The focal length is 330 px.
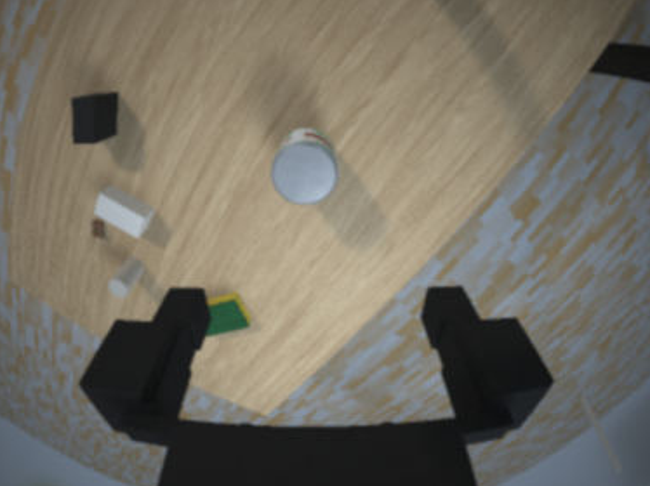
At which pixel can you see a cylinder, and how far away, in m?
(126, 276), 0.471 m

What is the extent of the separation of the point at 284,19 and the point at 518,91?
0.345m

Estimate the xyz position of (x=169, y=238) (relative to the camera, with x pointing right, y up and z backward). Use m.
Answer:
(-0.254, 0.011, -0.503)

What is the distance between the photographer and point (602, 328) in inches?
67.91

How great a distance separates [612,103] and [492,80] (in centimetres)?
135.2

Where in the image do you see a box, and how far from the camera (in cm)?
(94, 117), 34.4 cm

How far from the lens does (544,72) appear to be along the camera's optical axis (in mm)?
385

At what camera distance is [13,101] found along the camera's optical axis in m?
0.950

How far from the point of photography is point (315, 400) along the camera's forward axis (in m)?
1.878

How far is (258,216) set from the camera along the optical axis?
1.614ft

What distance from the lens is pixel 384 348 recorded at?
1.672m

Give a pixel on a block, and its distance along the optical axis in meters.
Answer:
(124,210), 0.435 meters

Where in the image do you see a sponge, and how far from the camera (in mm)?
[228,315], 547 mm

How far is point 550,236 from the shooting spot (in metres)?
1.377

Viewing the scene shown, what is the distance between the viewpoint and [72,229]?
48.4cm

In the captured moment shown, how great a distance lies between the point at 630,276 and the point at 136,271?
2539 millimetres

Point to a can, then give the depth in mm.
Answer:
[305, 167], 349 mm

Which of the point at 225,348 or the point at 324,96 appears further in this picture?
the point at 225,348

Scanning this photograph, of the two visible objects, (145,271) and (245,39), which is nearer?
(245,39)

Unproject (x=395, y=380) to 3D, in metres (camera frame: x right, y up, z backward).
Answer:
(0.423, -0.811, -1.812)

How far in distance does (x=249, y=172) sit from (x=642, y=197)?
2071 mm
